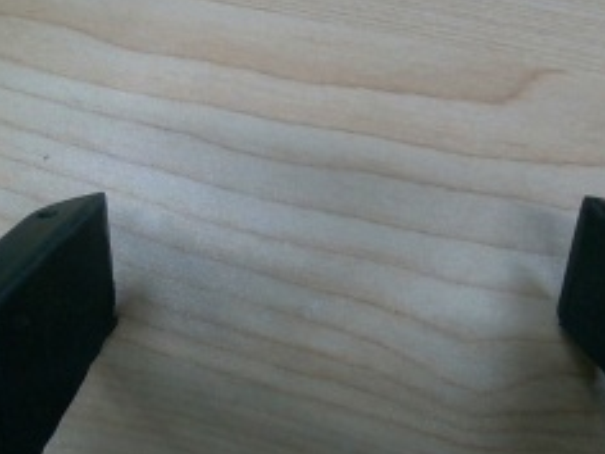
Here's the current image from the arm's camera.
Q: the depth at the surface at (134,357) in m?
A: Around 0.097 m.
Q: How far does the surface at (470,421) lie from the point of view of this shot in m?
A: Close to 0.094 m.
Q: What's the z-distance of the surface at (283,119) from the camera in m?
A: Looks like 0.119 m.
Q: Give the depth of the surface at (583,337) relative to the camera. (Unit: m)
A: It's 0.095 m away.
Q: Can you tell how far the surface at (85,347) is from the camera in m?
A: Roughly 0.080 m from the viewpoint.
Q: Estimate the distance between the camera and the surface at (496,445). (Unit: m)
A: It's roughly 0.093 m from the lens.
